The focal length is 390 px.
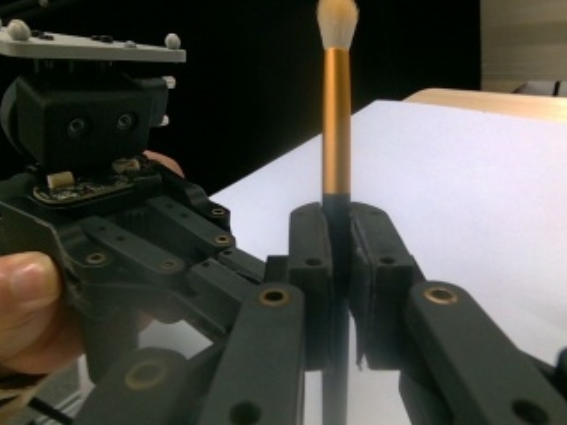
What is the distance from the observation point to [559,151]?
338 mm

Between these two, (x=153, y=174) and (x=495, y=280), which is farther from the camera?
(x=495, y=280)

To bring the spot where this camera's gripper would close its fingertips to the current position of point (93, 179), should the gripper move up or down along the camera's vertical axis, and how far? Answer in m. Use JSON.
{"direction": "up", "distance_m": 0.019}

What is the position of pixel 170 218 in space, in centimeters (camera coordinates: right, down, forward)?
(-4.2, 0.2, 14.6)

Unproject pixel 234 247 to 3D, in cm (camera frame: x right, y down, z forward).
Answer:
(-1.7, 1.2, 13.6)

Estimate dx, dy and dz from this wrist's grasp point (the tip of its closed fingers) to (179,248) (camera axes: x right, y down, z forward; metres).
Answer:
(-0.053, 0.007, 0.036)

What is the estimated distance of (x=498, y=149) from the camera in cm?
37.5

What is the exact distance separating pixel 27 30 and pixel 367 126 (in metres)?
0.463

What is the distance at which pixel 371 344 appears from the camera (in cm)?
7.9

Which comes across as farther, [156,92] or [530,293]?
[530,293]

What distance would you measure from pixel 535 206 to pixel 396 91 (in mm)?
1414

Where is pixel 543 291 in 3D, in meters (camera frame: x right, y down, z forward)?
(0.162, 0.049, 0.232)

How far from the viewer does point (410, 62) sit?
1439mm

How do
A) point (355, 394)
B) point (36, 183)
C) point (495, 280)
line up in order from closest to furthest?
point (36, 183)
point (355, 394)
point (495, 280)

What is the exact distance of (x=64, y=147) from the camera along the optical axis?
0.459ft

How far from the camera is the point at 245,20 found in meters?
1.288

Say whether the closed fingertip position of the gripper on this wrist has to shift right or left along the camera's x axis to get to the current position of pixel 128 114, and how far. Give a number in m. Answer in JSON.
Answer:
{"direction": "left", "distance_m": 0.074}

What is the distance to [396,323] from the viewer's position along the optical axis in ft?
0.255

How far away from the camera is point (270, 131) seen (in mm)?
1445

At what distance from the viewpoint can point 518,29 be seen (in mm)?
1396

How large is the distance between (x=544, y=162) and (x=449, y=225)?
0.377ft

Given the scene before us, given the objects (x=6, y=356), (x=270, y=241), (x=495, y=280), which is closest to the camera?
(x=6, y=356)

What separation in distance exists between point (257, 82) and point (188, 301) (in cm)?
134.6

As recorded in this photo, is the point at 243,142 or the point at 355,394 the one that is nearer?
the point at 355,394

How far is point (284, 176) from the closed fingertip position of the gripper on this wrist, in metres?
0.391

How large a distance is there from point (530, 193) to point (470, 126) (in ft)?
0.498

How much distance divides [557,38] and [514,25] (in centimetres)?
16.1
